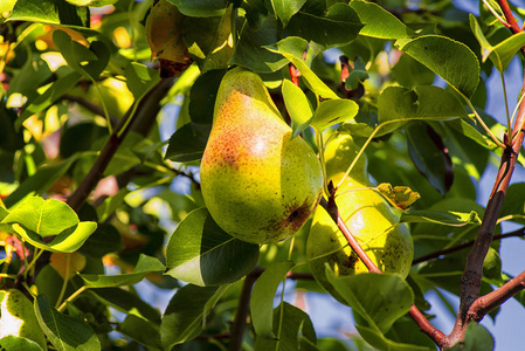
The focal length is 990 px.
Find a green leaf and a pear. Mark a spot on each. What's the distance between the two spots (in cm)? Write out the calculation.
Green leaf: at (207, 252), depth ≈ 59.0 cm
Pear: at (256, 164), depth ≈ 52.1 cm
Offset across the image ≈ 5.9 cm
Depth offset = 59.0 − 52.1 = 6.9 cm
Distance = √(offset across the image² + depth offset²) = √(5.9² + 6.9²) = 9.1 cm
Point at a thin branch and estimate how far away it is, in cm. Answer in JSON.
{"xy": [116, 143], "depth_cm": 72.5}
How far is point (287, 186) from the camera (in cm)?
52.1
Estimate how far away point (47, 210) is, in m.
0.57
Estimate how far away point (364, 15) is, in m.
0.60
